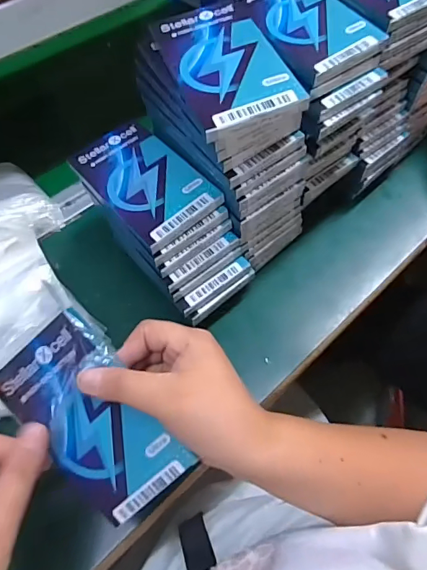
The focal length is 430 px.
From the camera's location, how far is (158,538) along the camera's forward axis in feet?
1.456

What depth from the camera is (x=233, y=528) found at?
0.399 metres

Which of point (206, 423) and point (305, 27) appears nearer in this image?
point (206, 423)

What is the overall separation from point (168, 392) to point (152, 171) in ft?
0.638

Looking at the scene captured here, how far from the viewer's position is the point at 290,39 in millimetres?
329

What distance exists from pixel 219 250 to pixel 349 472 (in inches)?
7.67

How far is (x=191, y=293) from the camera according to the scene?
386mm

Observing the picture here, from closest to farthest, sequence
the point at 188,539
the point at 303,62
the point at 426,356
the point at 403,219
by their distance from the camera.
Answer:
the point at 303,62, the point at 188,539, the point at 403,219, the point at 426,356

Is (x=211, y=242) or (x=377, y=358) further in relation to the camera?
(x=377, y=358)

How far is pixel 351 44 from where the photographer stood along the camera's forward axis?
0.321m

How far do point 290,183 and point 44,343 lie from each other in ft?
0.778

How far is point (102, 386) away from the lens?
27.9 centimetres

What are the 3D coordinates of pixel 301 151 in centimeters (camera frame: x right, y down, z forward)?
(7.5, -11.3, 35.0)

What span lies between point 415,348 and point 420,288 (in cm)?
9.7

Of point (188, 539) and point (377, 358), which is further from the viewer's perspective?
point (377, 358)

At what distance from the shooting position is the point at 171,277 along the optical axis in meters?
0.365

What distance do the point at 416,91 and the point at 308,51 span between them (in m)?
0.167

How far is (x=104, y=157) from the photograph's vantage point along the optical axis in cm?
38.4

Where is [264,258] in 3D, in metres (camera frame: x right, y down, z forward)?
(0.053, -0.029, 0.443)

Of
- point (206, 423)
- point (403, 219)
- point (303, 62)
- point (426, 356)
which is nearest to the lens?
point (206, 423)

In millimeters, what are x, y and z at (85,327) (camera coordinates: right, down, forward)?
(-85, 27, 294)

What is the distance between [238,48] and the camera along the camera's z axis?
0.308m

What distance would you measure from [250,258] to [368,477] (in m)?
0.210
